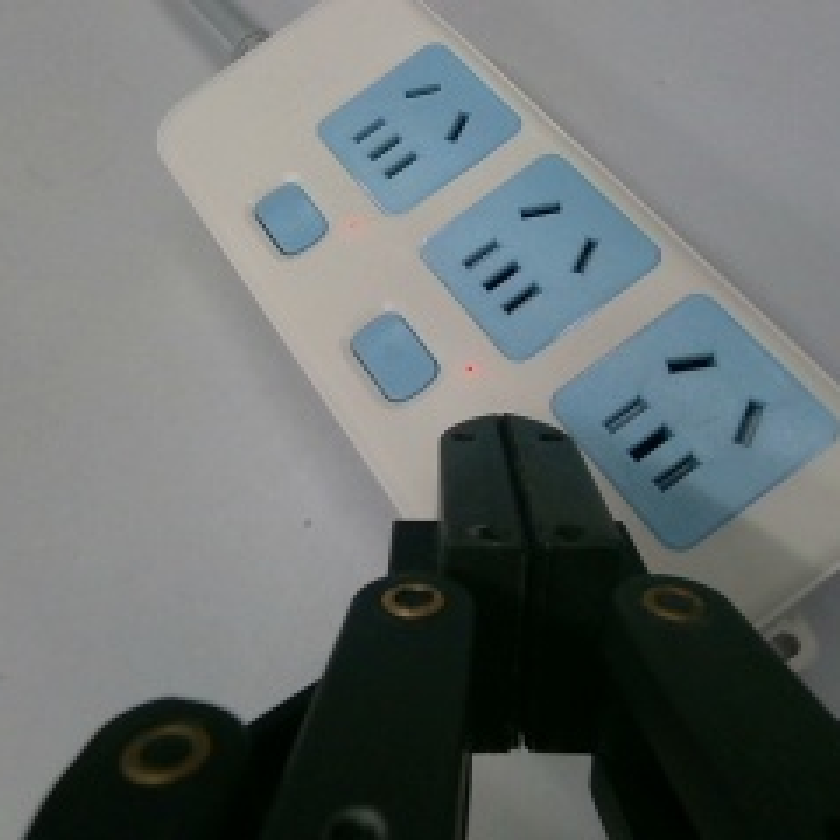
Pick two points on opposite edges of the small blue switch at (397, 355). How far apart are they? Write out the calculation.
Actual span ≈ 1.0 cm
Opposite edges: (372, 374), (417, 341)
Apparent span = √((417 - 372)² + (374 - 341)²) = 56 px
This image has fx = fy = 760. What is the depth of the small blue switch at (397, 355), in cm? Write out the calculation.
Distance = focal length · actual span / apparent span = 760 · 1.0 / 56 = 13.6 cm
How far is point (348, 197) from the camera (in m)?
0.158
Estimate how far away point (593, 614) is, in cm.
7.4
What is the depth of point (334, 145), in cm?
16.4
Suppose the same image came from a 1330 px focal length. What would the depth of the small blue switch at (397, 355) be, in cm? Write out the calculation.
Distance = focal length · actual span / apparent span = 1330 · 1.0 / 56 = 23.8 cm
